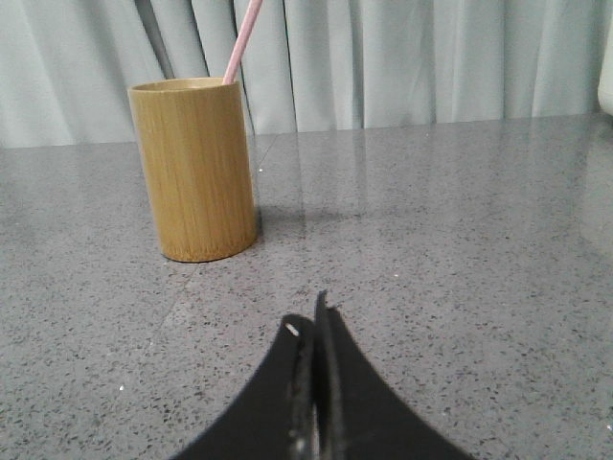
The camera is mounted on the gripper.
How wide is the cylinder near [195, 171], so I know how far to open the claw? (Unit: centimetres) 8 centimetres.
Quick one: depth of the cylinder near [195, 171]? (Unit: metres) 0.34 metres.
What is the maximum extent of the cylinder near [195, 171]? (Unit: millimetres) 149 millimetres.
